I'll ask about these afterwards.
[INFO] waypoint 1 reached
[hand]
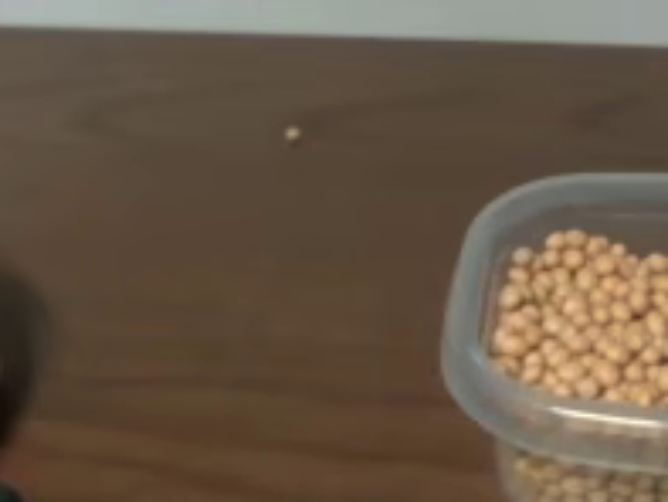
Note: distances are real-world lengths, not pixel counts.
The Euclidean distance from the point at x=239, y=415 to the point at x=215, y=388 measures 17 millimeters.
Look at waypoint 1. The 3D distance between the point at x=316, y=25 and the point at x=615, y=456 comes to 426 millimeters.
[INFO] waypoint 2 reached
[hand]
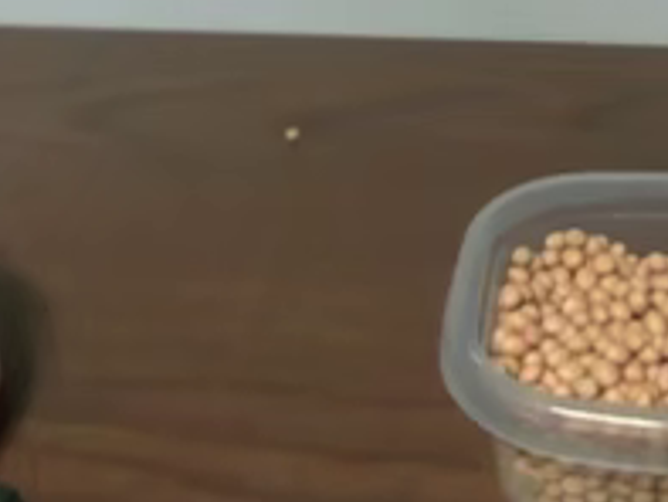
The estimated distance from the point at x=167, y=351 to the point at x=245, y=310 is 32 millimeters.
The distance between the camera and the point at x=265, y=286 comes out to 430 millimeters.
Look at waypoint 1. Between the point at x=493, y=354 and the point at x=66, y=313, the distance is 197 millimeters.
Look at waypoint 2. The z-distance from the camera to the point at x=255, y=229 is 467 millimeters.
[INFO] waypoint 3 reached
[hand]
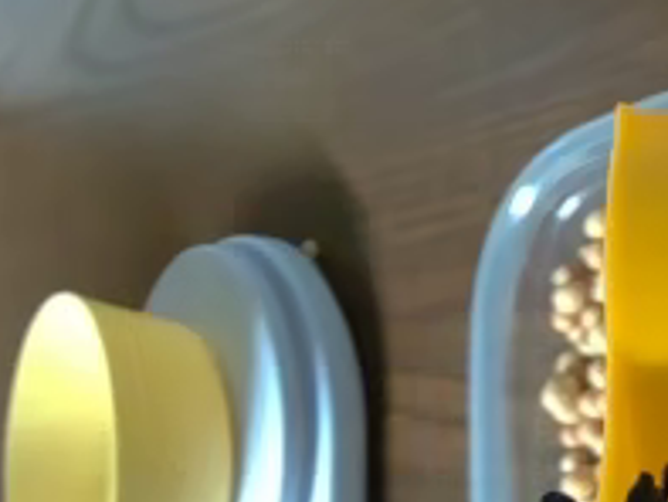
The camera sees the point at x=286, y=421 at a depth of 379 millimeters.
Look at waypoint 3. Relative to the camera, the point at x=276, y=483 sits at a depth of 380 millimeters.
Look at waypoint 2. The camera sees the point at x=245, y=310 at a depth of 419 millimeters.
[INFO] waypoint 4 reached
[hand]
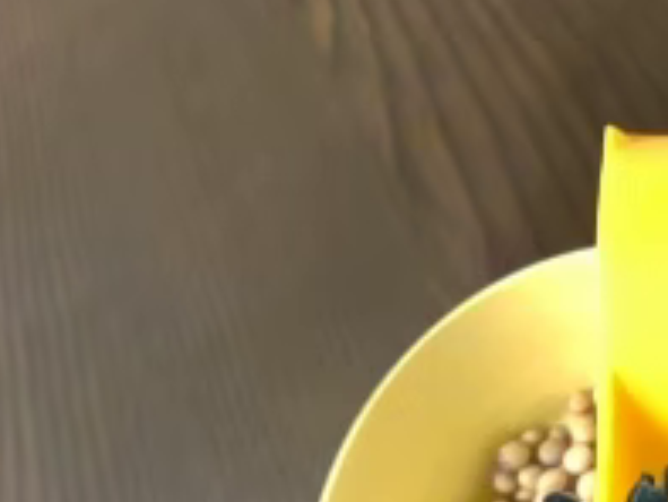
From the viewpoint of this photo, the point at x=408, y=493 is 244 millimeters away.
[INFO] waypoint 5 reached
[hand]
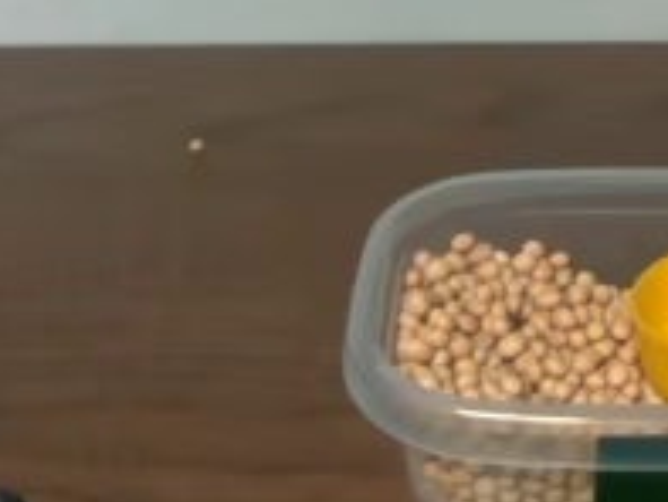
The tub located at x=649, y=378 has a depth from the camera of 292 millimeters.
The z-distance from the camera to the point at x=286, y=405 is 372 millimeters.
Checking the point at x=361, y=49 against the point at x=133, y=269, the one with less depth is the point at x=133, y=269.
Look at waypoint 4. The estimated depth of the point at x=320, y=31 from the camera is 465 millimeters.
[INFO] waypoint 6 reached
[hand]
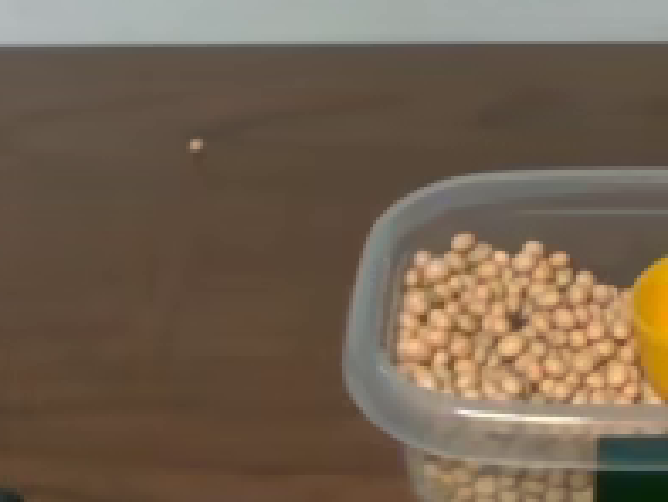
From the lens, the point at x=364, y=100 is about 560 millimeters away.
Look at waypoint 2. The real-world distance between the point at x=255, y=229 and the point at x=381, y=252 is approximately 56 millimeters.
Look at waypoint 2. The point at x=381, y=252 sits 442 millimeters from the camera.
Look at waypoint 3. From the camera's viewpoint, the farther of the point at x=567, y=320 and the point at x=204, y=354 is the point at x=204, y=354.
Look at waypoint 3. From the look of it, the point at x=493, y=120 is 350 millimeters from the camera.
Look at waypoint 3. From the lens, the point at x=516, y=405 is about 225 millimeters away.
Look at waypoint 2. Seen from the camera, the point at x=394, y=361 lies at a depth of 384 millimeters.
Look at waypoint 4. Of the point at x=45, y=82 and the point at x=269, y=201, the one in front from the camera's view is the point at x=269, y=201.
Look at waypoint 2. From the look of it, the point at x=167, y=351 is 405 millimeters from the camera.
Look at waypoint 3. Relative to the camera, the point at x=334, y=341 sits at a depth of 392 millimeters.
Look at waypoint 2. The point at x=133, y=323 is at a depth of 421 millimeters.
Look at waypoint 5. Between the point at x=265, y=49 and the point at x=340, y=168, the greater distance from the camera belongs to the point at x=265, y=49.
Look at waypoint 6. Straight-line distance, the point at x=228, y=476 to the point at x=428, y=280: 88 millimeters.
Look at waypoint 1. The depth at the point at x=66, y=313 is 431 millimeters.
